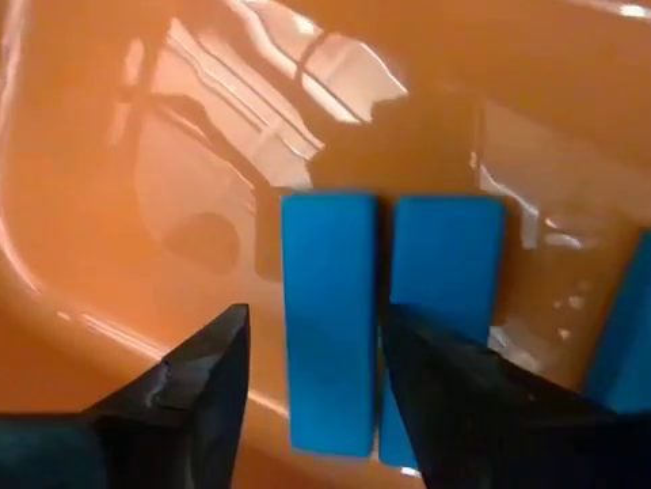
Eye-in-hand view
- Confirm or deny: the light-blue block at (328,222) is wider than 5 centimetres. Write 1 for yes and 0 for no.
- 0
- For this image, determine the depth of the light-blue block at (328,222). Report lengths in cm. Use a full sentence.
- The light-blue block at (328,222) sits 11.0 centimetres from the camera.
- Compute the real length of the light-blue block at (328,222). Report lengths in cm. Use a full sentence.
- At full length, the light-blue block at (328,222) measures close to 7.3 centimetres.
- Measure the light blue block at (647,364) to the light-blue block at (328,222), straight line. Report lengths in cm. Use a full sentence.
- The real-world distance between the light blue block at (647,364) and the light-blue block at (328,222) is approximately 8.0 centimetres.
